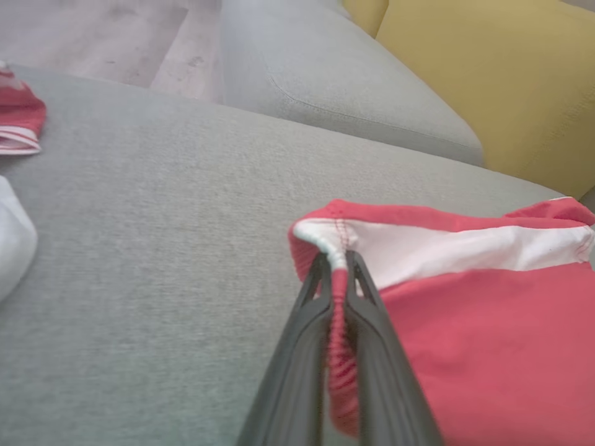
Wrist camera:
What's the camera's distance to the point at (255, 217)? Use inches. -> 8.3 in
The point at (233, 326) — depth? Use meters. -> 0.152 m
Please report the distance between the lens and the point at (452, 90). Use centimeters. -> 89.8 cm
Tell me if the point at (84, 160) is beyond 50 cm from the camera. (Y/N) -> N
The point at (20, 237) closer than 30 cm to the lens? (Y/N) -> Y
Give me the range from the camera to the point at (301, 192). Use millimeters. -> 245 mm
